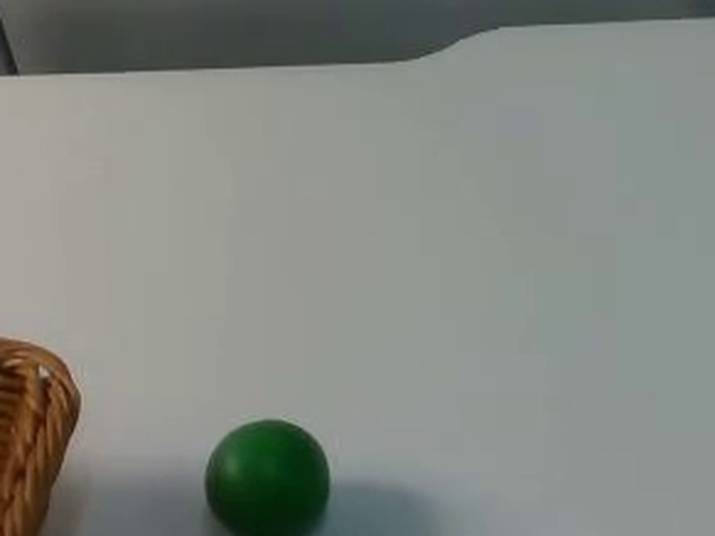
quick q: the point at <47, 195> under 50 in from the cam? Write 1 for yes and 0 for no.
Answer: 1
Any idea how far the point at <337, 72> is from the point at <581, 488>? Reply in plain English.
Answer: The actual distance between the point at <337, 72> and the point at <581, 488> is close to 12 in.
What's the distance to the point at <335, 138> from the camera position? Reply in plain English.
Answer: The point at <335, 138> sits 29 in from the camera.
Find out if the point at <109, 229> is farther than 10 in from the camera
Write 1 for yes and 0 for no.
Answer: 1
what's the real distance the point at <335, 138> to the point at <33, 367>
Reply in plain English.
Answer: The segment joining the point at <335, 138> and the point at <33, 367> has a length of 10 in.
Is the point at <337, 72> less than 20 in out from the lens? Write 1 for yes and 0 for no.
Answer: 0
Work out how far the point at <33, 367> is from the camera's viewpoint. Reply in plain English.
Answer: The depth of the point at <33, 367> is 21 in.
